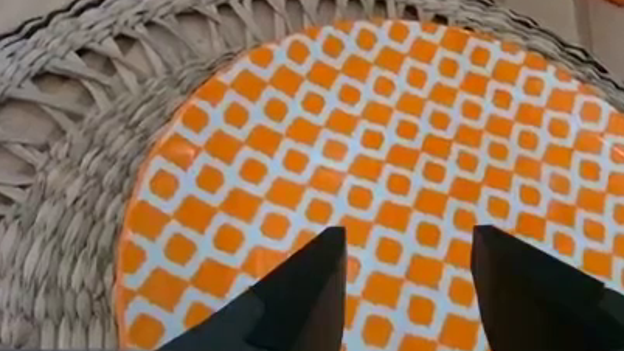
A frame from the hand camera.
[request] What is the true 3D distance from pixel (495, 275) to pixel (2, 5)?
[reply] 256 mm
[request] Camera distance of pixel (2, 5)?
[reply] 246 mm
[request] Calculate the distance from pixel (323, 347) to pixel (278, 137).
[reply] 126 mm
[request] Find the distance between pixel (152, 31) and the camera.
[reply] 244 mm
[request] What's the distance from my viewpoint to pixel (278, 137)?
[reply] 198 mm
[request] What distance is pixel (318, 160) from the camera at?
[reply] 197 mm
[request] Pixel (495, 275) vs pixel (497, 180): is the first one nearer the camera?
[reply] Yes
